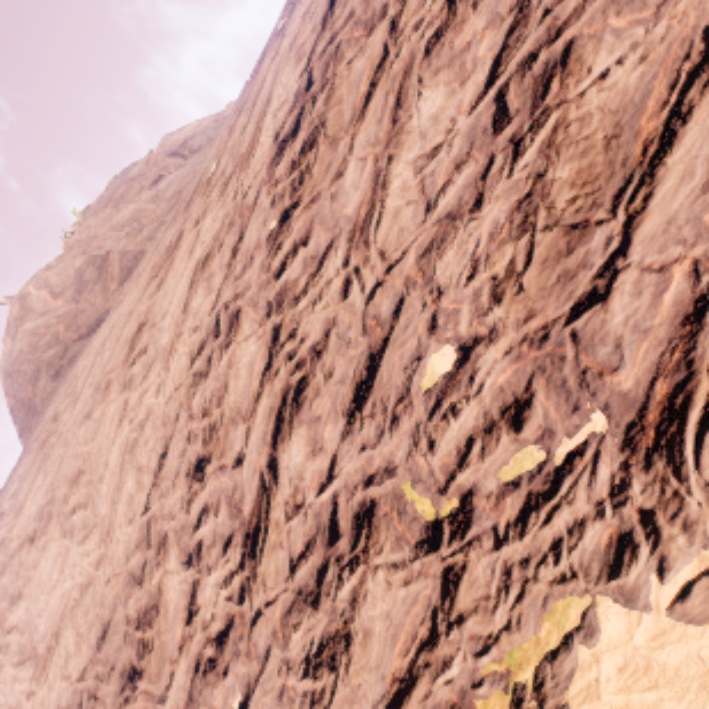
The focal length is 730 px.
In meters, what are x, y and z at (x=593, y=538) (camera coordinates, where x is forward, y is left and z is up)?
(3.17, -0.94, -0.76)

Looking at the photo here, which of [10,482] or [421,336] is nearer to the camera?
[421,336]

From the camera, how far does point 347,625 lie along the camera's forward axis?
4903mm

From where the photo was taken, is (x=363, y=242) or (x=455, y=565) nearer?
(x=455, y=565)

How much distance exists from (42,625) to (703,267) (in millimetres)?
12301

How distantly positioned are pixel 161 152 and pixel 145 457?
82.6 ft

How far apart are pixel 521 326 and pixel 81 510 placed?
33.1 feet

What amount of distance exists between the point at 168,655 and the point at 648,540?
22.4 feet

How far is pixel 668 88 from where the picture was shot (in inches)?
145

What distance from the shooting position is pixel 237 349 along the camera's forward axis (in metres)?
8.29

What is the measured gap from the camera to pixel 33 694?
1138 centimetres

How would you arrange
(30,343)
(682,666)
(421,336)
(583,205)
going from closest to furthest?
(682,666) < (583,205) < (421,336) < (30,343)

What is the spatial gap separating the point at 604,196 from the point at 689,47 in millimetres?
692

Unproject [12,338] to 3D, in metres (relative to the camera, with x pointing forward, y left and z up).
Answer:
(28.03, 13.97, 0.65)

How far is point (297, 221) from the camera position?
7.70 metres

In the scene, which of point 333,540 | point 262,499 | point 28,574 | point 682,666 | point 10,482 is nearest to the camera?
point 682,666

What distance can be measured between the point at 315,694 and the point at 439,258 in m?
3.11

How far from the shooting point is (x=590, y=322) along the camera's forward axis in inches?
143

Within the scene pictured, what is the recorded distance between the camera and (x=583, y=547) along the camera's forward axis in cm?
321

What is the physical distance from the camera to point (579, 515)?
3.31 meters

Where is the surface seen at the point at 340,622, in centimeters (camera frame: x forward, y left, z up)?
(498, 12, -184)

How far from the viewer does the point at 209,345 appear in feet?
29.8

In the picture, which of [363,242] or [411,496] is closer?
[411,496]
